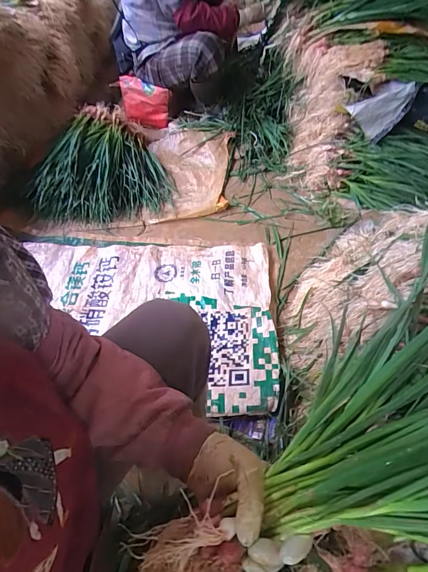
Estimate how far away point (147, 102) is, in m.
1.666
